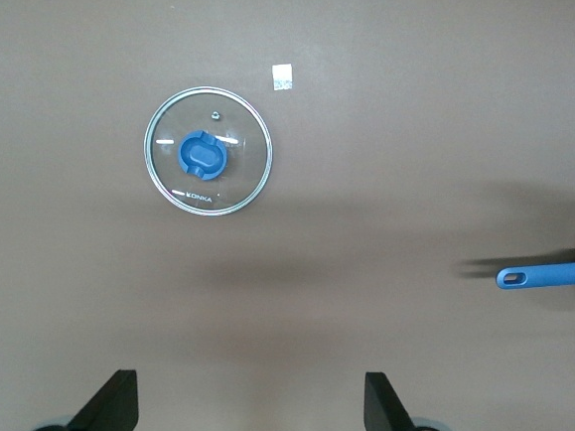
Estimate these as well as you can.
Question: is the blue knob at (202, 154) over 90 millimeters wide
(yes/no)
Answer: No

